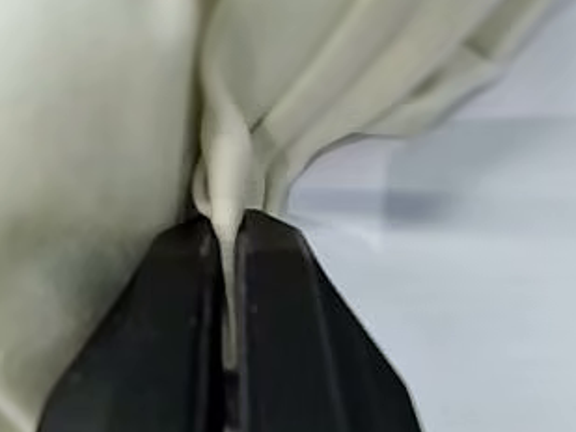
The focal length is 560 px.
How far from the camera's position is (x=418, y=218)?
0.111 m

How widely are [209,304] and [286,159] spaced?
0.134 ft

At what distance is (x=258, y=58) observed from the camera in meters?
0.087

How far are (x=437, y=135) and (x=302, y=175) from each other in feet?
0.092

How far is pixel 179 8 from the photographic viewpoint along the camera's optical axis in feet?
0.250

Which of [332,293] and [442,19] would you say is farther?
[442,19]

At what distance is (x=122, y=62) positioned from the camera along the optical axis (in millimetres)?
71

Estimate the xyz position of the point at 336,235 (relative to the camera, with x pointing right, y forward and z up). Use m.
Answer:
(0.010, 0.113, -0.004)

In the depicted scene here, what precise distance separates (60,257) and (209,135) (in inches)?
1.09

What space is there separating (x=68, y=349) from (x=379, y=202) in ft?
0.215

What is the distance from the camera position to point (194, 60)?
81mm

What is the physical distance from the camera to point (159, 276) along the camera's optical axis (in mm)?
68

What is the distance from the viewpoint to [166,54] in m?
0.076

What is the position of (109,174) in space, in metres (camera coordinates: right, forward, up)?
(-0.023, 0.073, 0.006)

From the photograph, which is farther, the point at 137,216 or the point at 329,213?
the point at 329,213

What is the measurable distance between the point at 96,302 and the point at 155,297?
1.5 centimetres

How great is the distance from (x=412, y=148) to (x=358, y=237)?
0.070 ft

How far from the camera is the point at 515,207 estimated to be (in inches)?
4.26

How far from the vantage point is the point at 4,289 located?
0.222 ft

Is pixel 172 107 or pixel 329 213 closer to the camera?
pixel 172 107

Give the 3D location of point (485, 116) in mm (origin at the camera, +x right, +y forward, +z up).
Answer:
(39, 113, 20)
